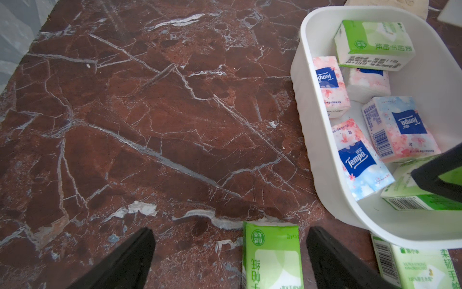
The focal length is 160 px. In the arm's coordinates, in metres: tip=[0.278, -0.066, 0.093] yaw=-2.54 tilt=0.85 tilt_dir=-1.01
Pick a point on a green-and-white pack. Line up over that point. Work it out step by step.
Green-and-white pack: pixel (272, 260)
Where the gripper would land: (226, 224)
Offset right in the picture ~ 0.039 m
Offset up in the picture ~ -0.024 m
Picture right, in the arm's axes = (cos(yaw), sin(yaw)) = (cos(-2.54), sin(-2.54)) = (-0.824, -0.566)
Picture up, in the arm's axes = (-sin(yaw), cos(yaw)) = (0.566, -0.824)
Move = offset right * picture right + offset up * picture up = 0.039 * (-0.824, -0.566) + (-0.024) * (0.566, -0.824) = (-0.046, -0.002) m
Goal = tip + move = (0.278, -0.066) + (-0.046, -0.002) = (0.232, -0.068) m
Length of the move = sqrt((-0.046)**2 + (-0.002)**2) = 0.046 m
Already lined up (within 0.02 m)? 0.046 >= 0.02, so no
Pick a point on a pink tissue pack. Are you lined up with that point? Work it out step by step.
Pink tissue pack: pixel (331, 81)
Where the gripper would land: (226, 224)
Offset right in the picture ~ 0.128 m
Offset up in the picture ~ 0.152 m
Picture right, in the arm's axes = (cos(yaw), sin(yaw)) = (cos(-2.54), sin(-2.54)) = (-0.824, -0.566)
Picture up, in the arm's axes = (-sin(yaw), cos(yaw)) = (0.566, -0.824)
Move = offset right * picture right + offset up * picture up = 0.128 * (-0.824, -0.566) + 0.152 * (0.566, -0.824) = (-0.019, -0.198) m
Goal = tip + move = (0.278, -0.066) + (-0.019, -0.198) = (0.259, -0.264) m
Length of the move = sqrt((-0.019)**2 + (-0.198)**2) = 0.199 m
Lined up (within 0.02 m)? 0.199 >= 0.02, so no
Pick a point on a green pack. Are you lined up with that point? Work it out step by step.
Green pack: pixel (403, 194)
Where the gripper would land: (226, 224)
Offset right in the picture ~ 0.178 m
Offset up in the picture ~ 0.028 m
Picture right, in the arm's axes = (cos(yaw), sin(yaw)) = (cos(-2.54), sin(-2.54)) = (-0.824, -0.566)
Picture up, in the arm's axes = (-sin(yaw), cos(yaw)) = (0.566, -0.824)
Move = offset right * picture right + offset up * picture up = 0.178 * (-0.824, -0.566) + 0.028 * (0.566, -0.824) = (-0.131, -0.124) m
Goal = tip + move = (0.278, -0.066) + (-0.131, -0.124) = (0.147, -0.190) m
Length of the move = sqrt((-0.131)**2 + (-0.124)**2) = 0.180 m
Lined up (within 0.02 m)? 0.180 >= 0.02, so no
